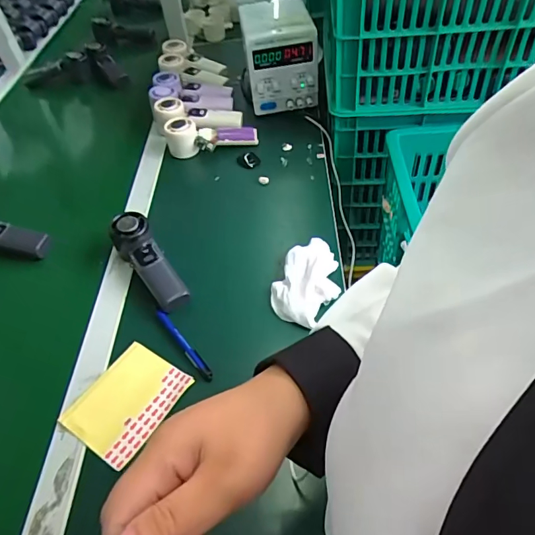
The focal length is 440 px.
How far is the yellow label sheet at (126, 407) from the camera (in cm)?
50.3
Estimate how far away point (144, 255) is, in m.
0.589
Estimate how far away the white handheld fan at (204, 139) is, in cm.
80.2
